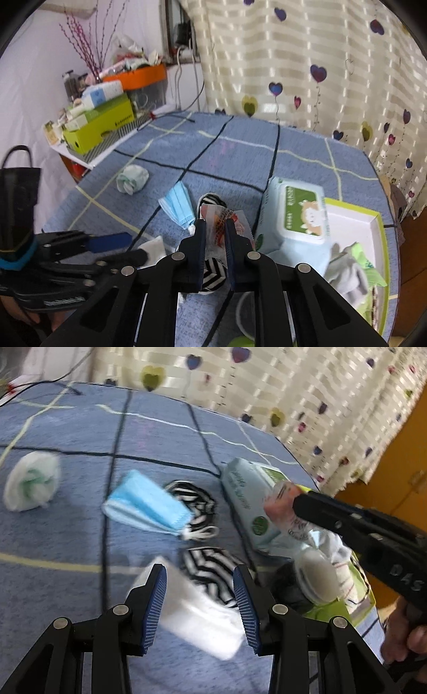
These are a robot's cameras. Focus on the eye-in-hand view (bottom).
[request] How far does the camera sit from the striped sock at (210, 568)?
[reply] 0.177 metres.
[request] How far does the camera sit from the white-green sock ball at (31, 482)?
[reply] 0.128 metres.
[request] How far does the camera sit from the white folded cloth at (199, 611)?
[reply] 0.156 metres.
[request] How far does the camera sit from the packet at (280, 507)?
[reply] 0.160 metres.
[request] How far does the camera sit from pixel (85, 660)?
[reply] 0.106 metres.
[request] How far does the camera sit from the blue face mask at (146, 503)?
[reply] 0.194 metres.
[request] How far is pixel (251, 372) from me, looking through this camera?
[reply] 0.532 metres.
